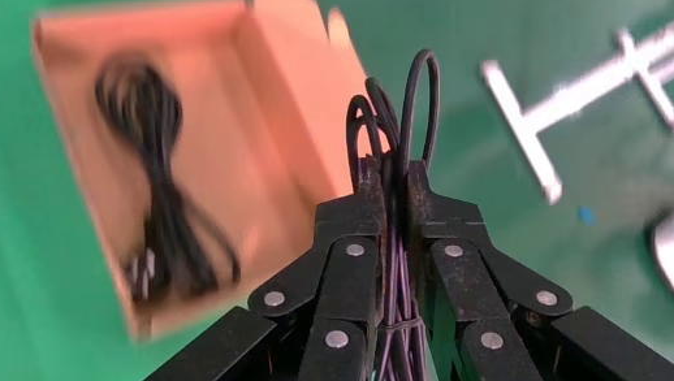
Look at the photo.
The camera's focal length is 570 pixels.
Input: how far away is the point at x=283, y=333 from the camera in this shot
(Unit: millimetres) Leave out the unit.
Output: 100
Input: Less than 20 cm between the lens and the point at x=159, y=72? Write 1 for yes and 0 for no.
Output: 0
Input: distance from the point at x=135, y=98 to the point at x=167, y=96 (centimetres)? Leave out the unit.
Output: 2.5
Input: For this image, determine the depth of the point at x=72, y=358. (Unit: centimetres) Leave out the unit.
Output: 38.8
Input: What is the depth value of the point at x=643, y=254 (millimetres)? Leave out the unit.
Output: 1997
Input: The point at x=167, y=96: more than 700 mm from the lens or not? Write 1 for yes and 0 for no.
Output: 0
